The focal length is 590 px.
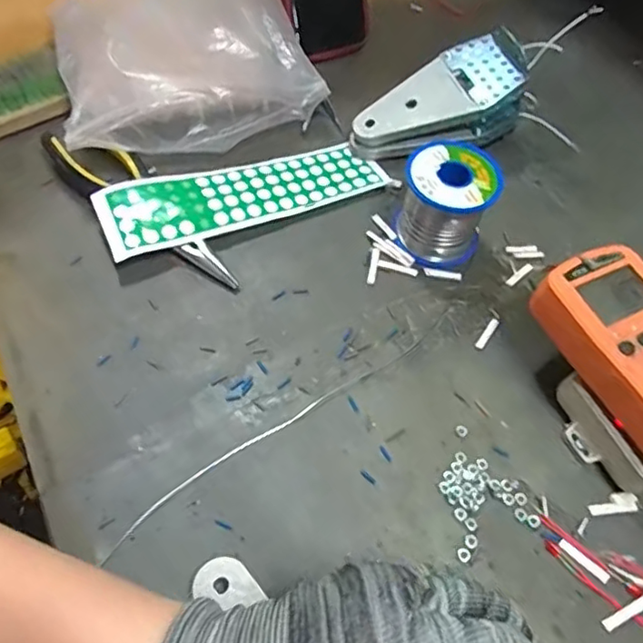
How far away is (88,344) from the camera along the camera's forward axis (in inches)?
15.41

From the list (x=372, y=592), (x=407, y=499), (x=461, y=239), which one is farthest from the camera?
(x=461, y=239)

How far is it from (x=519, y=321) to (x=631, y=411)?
0.364 ft

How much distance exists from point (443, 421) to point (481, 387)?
38 mm

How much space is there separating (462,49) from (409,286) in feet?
0.709

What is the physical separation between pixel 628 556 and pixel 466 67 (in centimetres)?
37.7

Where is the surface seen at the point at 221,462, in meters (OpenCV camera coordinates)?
(-0.059, 0.083, 0.349)

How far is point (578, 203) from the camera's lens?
0.485 m

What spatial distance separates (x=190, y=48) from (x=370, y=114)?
0.151 metres

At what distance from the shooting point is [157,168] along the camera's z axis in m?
0.469

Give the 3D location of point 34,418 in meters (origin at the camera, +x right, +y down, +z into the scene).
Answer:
(-0.172, 0.058, 0.356)

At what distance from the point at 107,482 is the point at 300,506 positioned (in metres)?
0.111

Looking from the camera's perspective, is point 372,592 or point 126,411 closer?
point 372,592

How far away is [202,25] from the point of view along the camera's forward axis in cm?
46.9

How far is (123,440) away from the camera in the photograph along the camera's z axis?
1.160 ft

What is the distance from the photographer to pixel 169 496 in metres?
0.336

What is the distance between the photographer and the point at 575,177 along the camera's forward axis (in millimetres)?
505

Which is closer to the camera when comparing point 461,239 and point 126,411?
point 126,411

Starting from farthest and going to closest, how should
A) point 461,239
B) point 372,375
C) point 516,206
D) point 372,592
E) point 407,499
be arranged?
1. point 516,206
2. point 461,239
3. point 372,375
4. point 407,499
5. point 372,592

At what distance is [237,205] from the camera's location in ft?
1.461

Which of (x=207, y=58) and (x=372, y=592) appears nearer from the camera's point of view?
(x=372, y=592)

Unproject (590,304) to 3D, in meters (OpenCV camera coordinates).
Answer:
(0.152, -0.009, 0.335)

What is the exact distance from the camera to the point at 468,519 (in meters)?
0.339
